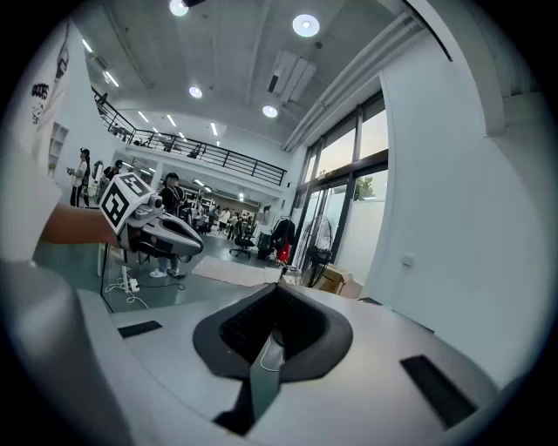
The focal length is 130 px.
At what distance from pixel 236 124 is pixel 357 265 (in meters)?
6.16

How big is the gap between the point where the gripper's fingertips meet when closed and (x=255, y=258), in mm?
4043

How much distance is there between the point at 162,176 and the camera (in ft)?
15.03

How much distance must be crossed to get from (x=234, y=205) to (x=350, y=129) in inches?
208.04

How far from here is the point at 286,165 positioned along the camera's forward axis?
5.54m

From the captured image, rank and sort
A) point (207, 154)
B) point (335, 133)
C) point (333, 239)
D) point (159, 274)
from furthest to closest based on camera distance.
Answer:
1. point (207, 154)
2. point (335, 133)
3. point (333, 239)
4. point (159, 274)

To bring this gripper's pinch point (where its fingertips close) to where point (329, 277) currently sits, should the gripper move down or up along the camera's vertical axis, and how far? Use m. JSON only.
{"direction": "down", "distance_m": 0.743}

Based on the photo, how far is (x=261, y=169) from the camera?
5309mm

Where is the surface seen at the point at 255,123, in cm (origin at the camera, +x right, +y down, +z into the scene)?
(-94.2, -404.9, 469.3)

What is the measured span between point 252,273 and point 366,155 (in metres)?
3.36

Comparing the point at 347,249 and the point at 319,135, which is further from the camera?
the point at 319,135

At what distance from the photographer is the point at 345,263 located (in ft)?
6.59

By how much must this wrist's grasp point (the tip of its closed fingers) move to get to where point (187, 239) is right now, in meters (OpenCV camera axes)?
(-0.146, -0.021, 0.090)

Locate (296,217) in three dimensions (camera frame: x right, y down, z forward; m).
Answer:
(0.593, -0.122, 4.279)

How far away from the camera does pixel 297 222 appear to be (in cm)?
405.1

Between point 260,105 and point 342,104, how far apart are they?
10.216 feet

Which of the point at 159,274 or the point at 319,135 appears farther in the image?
the point at 319,135

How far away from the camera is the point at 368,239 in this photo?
1.73 metres

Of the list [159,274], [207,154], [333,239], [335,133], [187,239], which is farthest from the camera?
[207,154]

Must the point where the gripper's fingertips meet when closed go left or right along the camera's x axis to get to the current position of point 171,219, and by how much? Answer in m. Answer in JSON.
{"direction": "left", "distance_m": 0.199}

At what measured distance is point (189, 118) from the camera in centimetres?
398.3

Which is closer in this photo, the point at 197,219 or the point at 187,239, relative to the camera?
the point at 187,239

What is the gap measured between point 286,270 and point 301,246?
4.543 ft

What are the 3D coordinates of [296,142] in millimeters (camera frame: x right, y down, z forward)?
(735, -3188, 4861)

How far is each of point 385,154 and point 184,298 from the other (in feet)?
11.73

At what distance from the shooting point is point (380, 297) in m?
1.02

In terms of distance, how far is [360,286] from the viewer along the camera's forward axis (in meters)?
1.61
